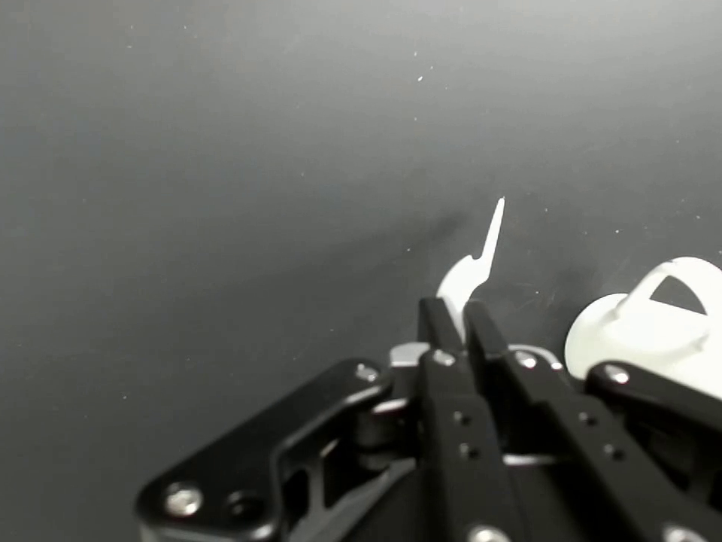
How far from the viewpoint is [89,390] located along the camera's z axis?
313mm

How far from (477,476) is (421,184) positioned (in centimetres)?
25.6

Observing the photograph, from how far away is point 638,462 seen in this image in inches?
3.44

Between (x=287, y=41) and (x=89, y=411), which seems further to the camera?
(x=89, y=411)

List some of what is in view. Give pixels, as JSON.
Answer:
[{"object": "spoon", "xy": [466, 278]}]

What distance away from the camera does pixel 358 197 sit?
319 mm

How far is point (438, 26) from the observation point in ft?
1.001

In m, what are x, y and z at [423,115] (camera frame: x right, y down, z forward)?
(0.035, -0.088, 0.315)

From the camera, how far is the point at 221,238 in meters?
0.309

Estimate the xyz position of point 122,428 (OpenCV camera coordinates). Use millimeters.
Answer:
(-140, 93, 323)

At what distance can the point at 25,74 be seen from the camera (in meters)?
0.270

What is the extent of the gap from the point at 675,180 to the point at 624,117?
0.057 m

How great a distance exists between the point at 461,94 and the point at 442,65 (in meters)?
0.019

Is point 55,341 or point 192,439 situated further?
point 192,439

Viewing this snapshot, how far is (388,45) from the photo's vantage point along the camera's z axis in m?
0.302

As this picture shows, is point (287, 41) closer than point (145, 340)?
Yes

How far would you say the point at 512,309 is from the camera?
356mm

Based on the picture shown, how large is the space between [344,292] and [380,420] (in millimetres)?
212
